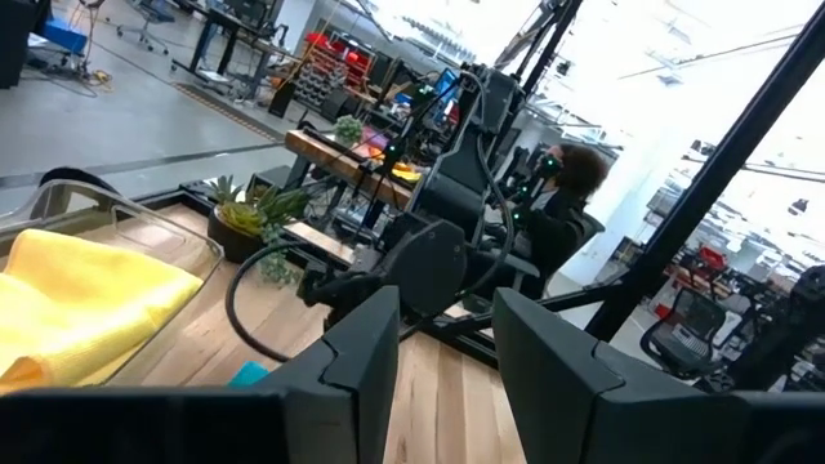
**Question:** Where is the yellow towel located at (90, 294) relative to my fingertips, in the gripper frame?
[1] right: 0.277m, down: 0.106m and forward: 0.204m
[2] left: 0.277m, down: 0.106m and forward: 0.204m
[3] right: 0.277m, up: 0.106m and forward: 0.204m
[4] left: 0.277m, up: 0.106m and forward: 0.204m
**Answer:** [2]

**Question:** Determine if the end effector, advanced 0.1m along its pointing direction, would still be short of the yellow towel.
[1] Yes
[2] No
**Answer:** [1]

